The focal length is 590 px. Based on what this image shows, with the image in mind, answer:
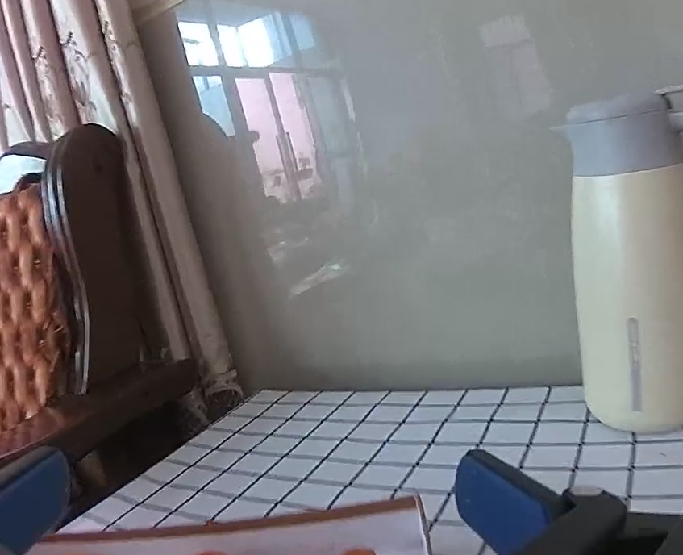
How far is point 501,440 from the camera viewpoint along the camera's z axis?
1.686ft

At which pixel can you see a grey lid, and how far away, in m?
(621, 139), 0.421 m

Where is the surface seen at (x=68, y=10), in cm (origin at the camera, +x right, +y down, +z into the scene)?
(-37.2, -38.7, 72.9)

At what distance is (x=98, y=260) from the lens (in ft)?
2.34

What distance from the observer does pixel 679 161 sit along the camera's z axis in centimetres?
41.7

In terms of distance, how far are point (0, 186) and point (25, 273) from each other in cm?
19.5

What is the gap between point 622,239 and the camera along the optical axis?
0.43 metres

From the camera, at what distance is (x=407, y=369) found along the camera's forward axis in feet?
2.32

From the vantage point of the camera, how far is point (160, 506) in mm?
514

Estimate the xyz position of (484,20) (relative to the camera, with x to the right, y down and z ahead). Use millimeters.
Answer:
(152, -263, 569)

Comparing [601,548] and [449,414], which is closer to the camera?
[601,548]

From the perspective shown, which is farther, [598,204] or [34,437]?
[34,437]

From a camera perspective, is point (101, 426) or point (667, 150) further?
point (101, 426)

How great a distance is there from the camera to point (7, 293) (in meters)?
0.74

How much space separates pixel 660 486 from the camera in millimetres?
379

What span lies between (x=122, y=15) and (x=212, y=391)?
0.54 m

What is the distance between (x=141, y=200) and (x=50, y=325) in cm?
20.6

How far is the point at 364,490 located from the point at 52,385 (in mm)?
433
